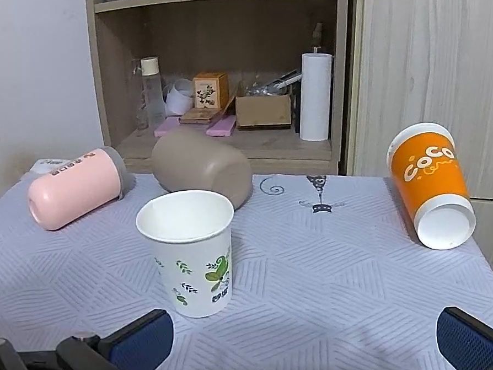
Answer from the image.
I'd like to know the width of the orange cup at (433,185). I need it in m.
0.069
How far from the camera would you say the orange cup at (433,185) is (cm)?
38.3
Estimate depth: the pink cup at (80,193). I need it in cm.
39.7
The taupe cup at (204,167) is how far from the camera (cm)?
39.5
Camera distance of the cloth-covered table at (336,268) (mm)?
364
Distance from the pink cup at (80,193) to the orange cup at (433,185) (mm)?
367
